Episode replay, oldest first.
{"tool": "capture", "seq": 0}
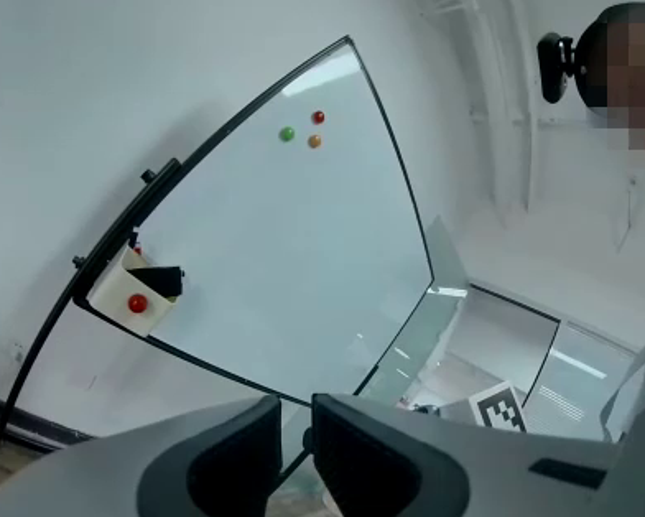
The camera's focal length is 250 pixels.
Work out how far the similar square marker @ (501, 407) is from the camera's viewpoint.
Approx. 17.2 centimetres.
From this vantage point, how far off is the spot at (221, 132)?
Approx. 43.5 centimetres.
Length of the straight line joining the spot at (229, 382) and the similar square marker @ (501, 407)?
Approx. 116.6 centimetres.
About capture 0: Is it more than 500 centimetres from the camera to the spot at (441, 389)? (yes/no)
No.
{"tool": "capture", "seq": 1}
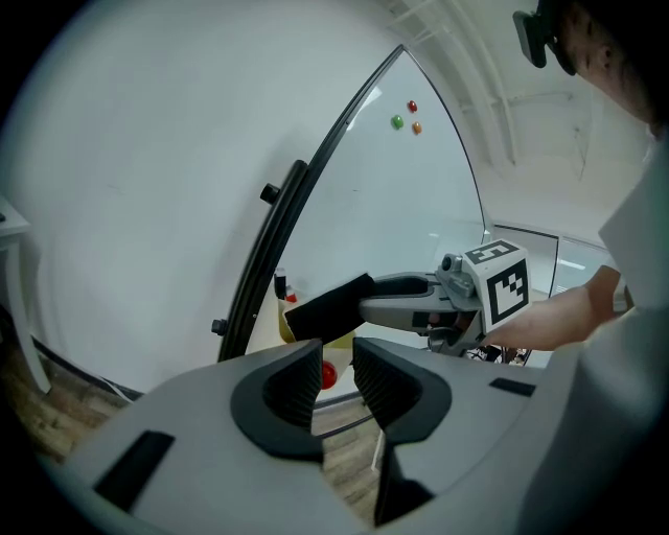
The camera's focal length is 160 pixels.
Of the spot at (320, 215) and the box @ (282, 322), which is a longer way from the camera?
The spot at (320, 215).
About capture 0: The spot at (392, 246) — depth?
Approx. 94.3 centimetres.
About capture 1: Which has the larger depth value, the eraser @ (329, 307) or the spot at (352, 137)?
The spot at (352, 137).
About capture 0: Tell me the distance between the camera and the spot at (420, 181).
Approx. 163.7 centimetres.
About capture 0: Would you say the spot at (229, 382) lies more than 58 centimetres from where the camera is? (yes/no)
Yes.
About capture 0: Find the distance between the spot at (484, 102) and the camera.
Approx. 183.5 centimetres.
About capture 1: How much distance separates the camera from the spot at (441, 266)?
Approx. 17.7 centimetres.
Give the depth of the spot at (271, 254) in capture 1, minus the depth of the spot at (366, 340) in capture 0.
-82.9 centimetres.
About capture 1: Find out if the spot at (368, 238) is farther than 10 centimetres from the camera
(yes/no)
Yes.
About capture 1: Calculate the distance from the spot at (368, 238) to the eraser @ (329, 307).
Approx. 17.1 centimetres.
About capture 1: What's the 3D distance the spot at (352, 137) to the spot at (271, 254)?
Approx. 22.9 centimetres.
